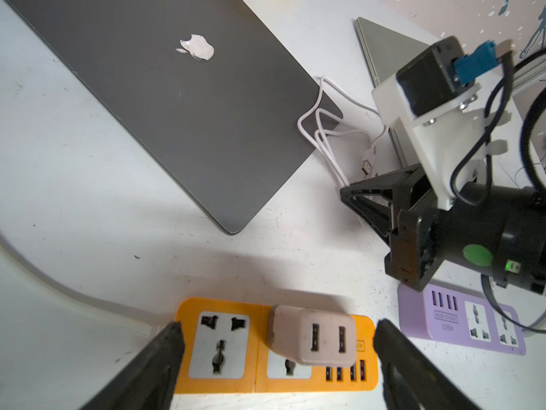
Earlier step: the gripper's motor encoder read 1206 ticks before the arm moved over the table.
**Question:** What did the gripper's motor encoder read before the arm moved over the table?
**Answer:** It read 1206 ticks.

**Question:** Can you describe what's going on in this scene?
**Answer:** A robot gripper with black jaws reaches in from the right over a white tabletop, close to a bundled pale cable. A dark laptop lies closed on the table, along with two colorful power strips. One of the strips has a pale pink block on it.

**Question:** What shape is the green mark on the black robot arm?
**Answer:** Round, roughly oval

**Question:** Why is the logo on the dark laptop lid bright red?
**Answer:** The logo on the dark laptop lid is actually white or silvery, not red.

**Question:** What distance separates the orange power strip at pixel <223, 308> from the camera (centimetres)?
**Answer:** 15.3 cm

